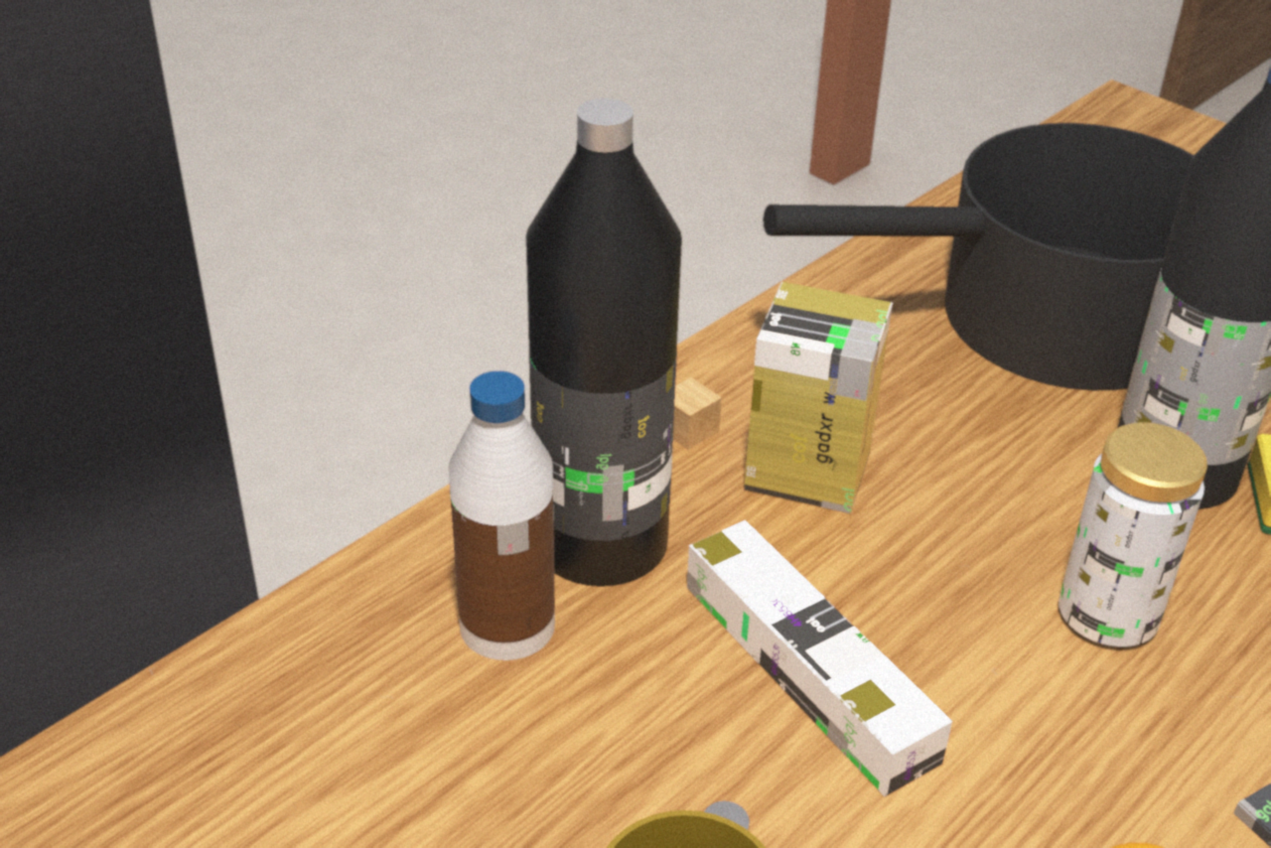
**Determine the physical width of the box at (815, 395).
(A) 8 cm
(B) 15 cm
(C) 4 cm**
A

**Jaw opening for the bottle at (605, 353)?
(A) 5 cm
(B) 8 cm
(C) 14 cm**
B

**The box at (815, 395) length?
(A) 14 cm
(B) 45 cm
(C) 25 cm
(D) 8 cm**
A

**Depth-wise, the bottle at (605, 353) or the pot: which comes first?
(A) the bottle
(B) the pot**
A

